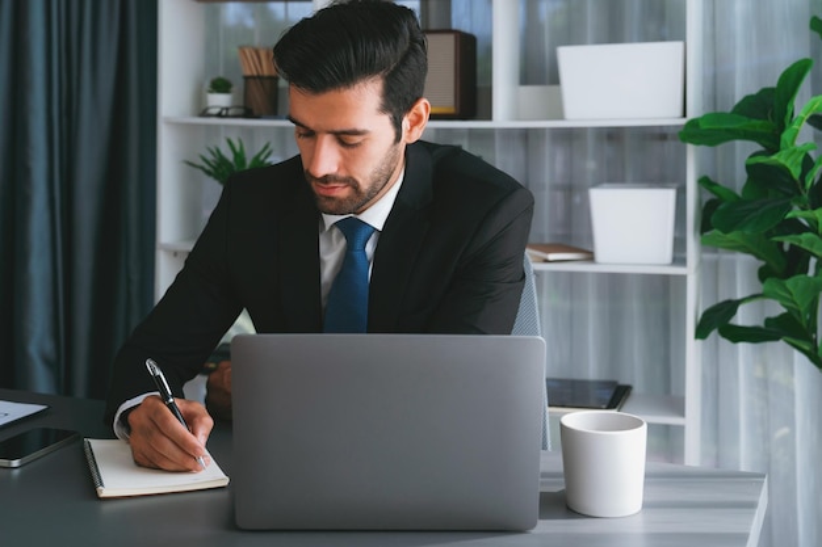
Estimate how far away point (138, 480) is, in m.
1.342
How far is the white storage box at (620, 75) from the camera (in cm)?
269.3
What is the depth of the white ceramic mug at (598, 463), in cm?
123.0
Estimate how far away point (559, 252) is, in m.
2.854
